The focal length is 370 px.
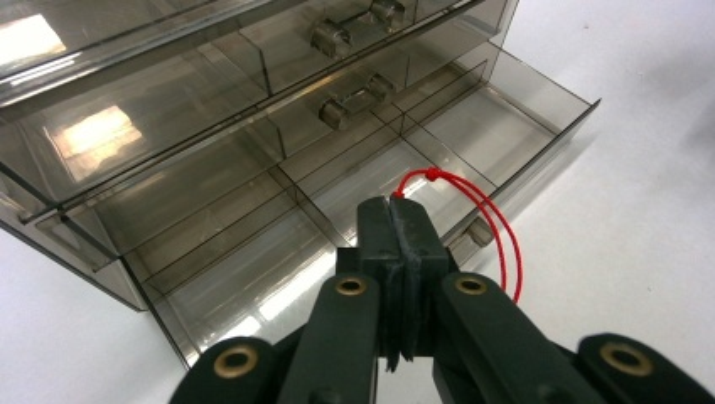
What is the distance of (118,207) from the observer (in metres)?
0.115

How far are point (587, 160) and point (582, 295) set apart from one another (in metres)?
0.086

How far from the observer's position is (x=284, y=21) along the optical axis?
0.111 m

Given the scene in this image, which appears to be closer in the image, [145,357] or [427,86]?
[145,357]

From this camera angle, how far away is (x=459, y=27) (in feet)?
0.589

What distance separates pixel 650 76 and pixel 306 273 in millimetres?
275

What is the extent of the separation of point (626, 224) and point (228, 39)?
0.663 feet

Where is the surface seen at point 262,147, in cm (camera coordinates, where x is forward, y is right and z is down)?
(14.1, -3.7, -2.1)

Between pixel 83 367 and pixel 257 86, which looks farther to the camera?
pixel 83 367

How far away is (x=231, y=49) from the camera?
10.6cm

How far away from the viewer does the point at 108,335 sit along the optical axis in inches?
5.94

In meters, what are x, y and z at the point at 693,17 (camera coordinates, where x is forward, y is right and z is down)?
(0.301, 0.277, -0.153)

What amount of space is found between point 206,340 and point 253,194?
0.072 metres

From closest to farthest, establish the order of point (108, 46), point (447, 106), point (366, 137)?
point (108, 46) → point (366, 137) → point (447, 106)

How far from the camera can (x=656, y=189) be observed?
0.200 metres

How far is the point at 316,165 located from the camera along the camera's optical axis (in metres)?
0.189

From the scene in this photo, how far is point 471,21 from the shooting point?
0.184 m

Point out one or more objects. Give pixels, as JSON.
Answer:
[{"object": "red cord", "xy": [496, 228]}, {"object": "divided drawer", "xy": [540, 143]}]
